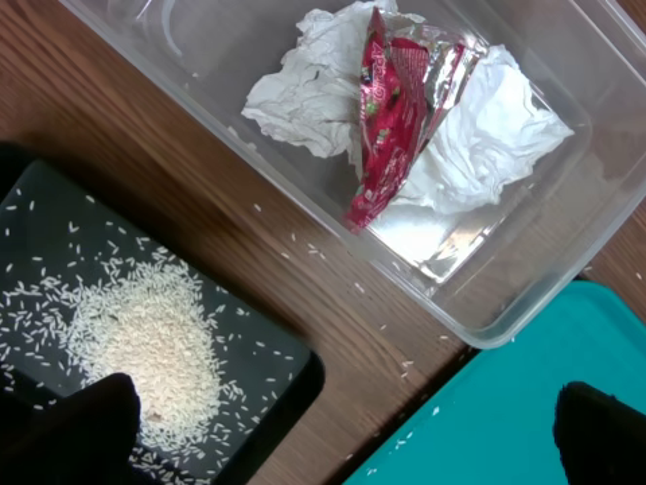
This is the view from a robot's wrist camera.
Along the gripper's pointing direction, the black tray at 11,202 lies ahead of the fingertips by 21.6 cm.
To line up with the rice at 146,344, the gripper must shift left.
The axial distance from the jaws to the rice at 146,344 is 19.2 cm.
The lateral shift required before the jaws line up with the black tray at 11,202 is 23.8 cm to the left.
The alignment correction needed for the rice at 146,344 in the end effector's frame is 15.4 cm to the left and 14.2 cm down.
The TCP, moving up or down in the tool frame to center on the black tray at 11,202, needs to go 3.7 cm down.
